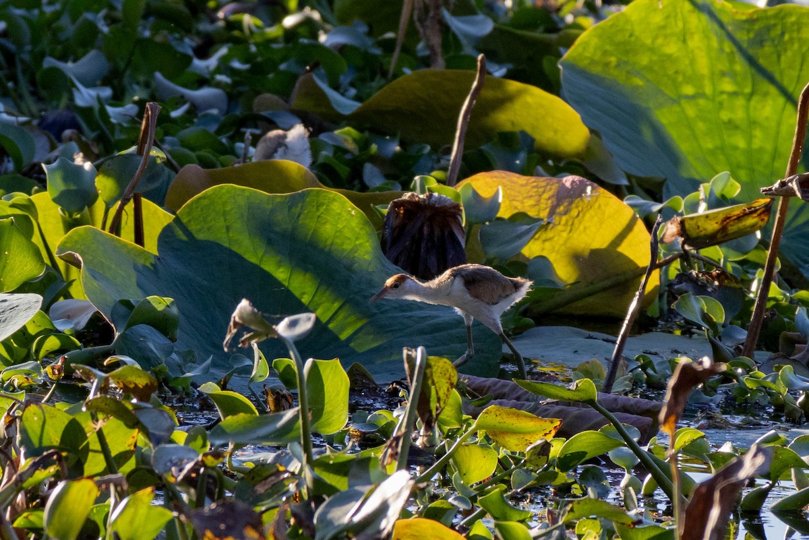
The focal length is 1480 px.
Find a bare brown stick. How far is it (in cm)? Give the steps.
Location: (632, 308)
Endpoints: (607, 392), (662, 218)
Span in pixels = √((662 - 607)² + (392 - 218)²) = 182 px
Actual span ≈ 18.8 cm
Distance from the camera = focal length × actual span / span in pixels = 1480 × 18.8 / 182 = 152.9 cm
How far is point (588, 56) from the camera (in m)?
2.285
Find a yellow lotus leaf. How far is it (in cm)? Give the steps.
Location: (578, 235)
Endpoints: (494, 170), (652, 298)
Span in pixels = √((652 - 494)² + (298 - 170)²) = 203 px
Actual span ≈ 27.9 cm
Distance from the camera = focal length × actual span / span in pixels = 1480 × 27.9 / 203 = 203.4 cm
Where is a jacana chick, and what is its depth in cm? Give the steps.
Location: (466, 298)
Endpoints: (388, 279), (505, 309)
Span in pixels = √((505 - 388)² + (309 - 279)²) = 121 px
Actual span ≈ 14.3 cm
Distance from the camera = focal length × actual span / span in pixels = 1480 × 14.3 / 121 = 174.9 cm
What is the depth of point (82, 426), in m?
1.200
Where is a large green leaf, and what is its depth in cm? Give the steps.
Location: (275, 279)
Endpoints: (68, 234), (495, 337)
Span in pixels = √((495 - 68)² + (337 - 234)²) = 439 px
Actual span ≈ 51.2 cm
Distance from the camera = focal length × actual span / span in pixels = 1480 × 51.2 / 439 = 172.6 cm
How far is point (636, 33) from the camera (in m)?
2.236
